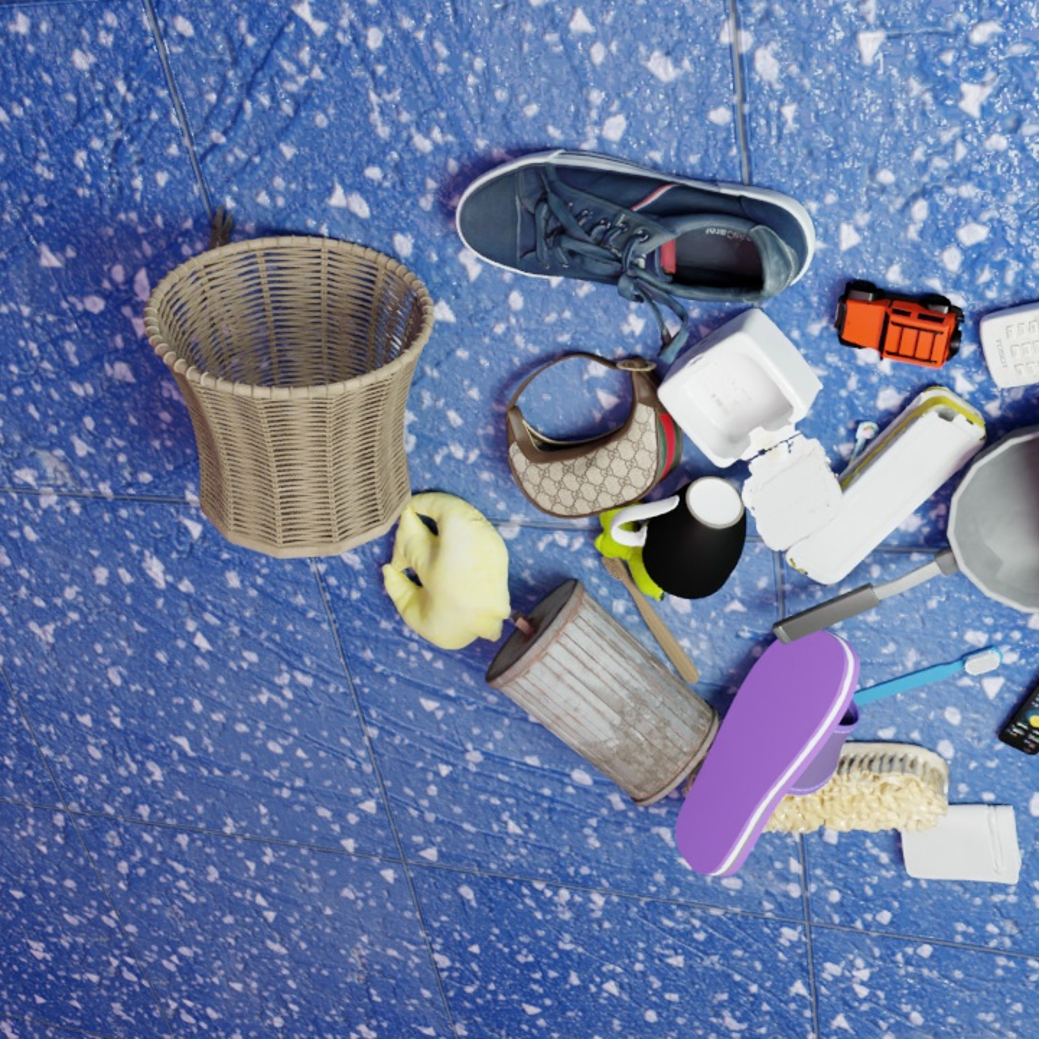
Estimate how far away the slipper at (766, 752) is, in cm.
125.0
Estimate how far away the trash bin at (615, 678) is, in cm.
127.4
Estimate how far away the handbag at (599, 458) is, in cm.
116.3
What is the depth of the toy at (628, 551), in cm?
122.9
